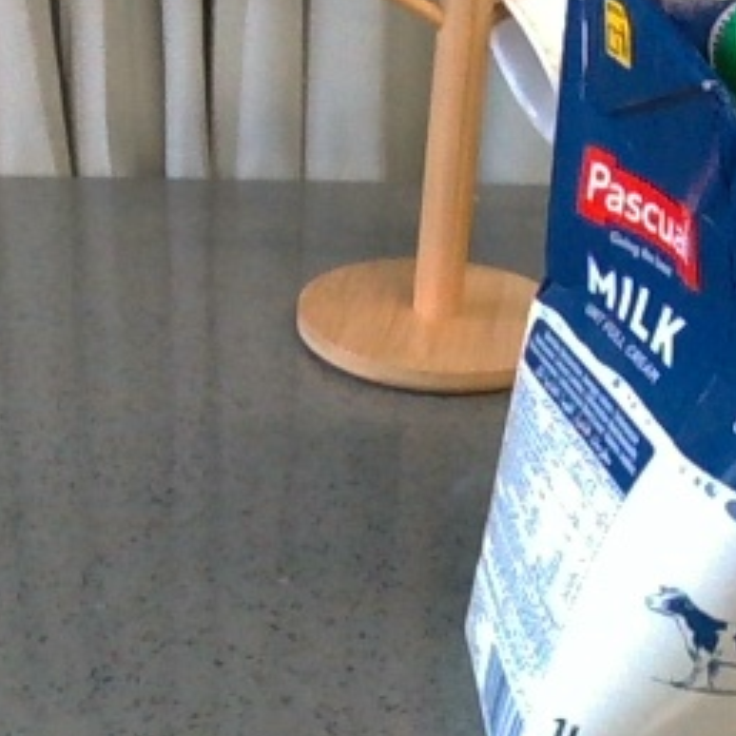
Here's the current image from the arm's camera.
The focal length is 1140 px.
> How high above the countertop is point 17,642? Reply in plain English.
Its height is 0 millimetres.
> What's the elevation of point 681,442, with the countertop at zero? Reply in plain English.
Its height is 112 millimetres.
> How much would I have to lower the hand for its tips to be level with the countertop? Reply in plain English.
The drop is 149 millimetres.
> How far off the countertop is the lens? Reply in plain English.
It's 216 millimetres up.
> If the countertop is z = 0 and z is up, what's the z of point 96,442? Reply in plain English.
It's 0 millimetres up.
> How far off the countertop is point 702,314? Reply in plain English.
It's 135 millimetres up.
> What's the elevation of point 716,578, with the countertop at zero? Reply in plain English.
It's 89 millimetres up.
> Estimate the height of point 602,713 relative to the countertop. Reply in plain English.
It's 45 millimetres up.
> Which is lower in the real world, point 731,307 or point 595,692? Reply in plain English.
It's point 595,692.
